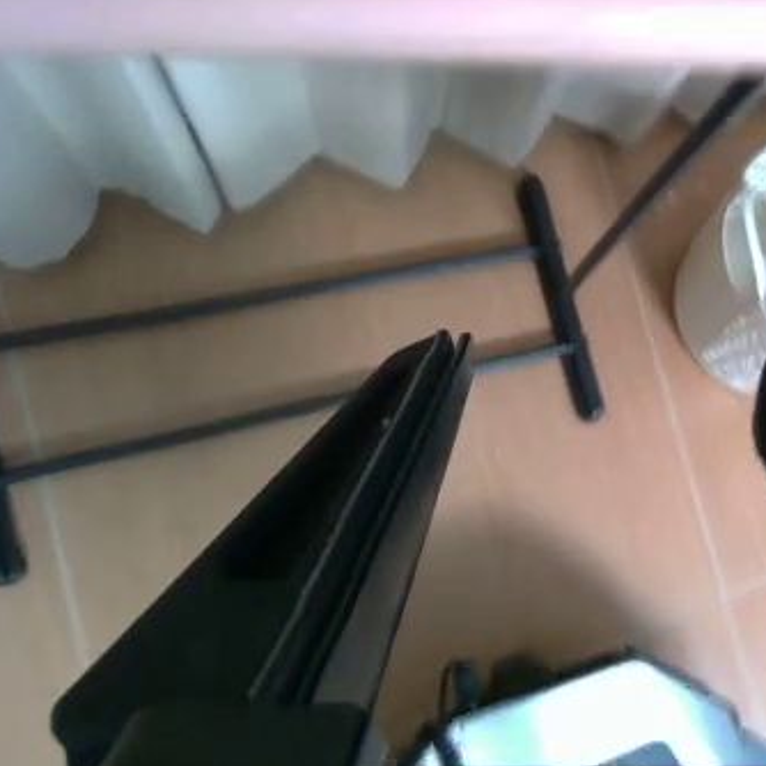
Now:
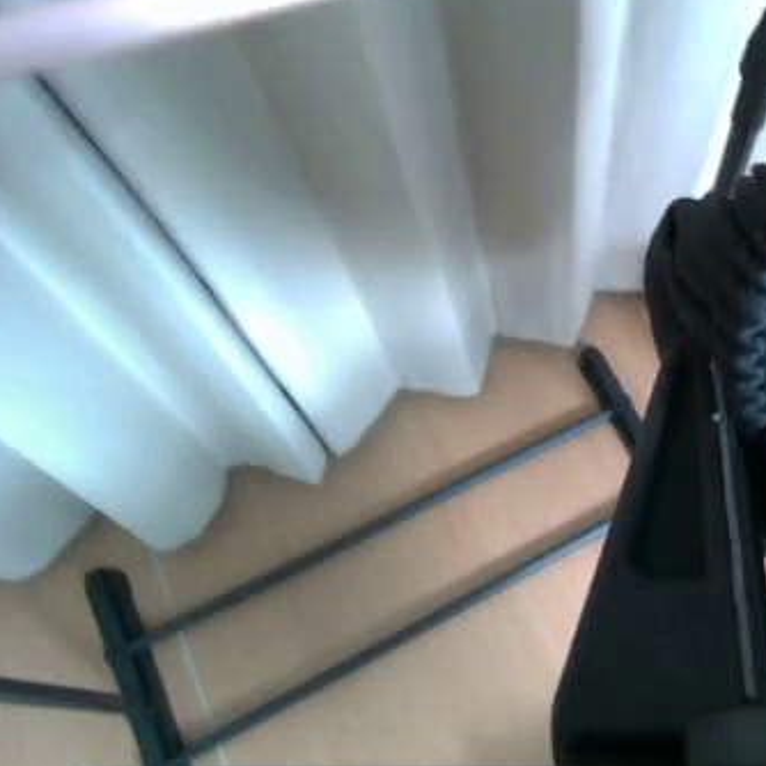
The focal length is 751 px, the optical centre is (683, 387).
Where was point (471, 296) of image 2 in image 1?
[424, 84]
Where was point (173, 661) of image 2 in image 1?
[1, 379]
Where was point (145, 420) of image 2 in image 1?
[12, 116]
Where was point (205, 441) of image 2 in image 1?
[80, 155]
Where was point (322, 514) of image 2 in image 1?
[202, 270]
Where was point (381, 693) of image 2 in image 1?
[234, 467]
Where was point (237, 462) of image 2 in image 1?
[111, 186]
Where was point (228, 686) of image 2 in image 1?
[64, 420]
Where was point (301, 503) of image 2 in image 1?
[181, 251]
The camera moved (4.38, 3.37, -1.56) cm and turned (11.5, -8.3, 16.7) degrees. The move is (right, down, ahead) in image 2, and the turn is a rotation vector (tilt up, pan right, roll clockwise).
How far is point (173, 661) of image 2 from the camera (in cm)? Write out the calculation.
Match in image 1: (1, 379)
Lens distortion: too large to triangulate
Depth: about 102.6 cm
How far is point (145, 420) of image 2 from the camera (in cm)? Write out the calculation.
Match in image 1: (12, 116)
Lens distortion: too large to triangulate
Depth: about 91.0 cm
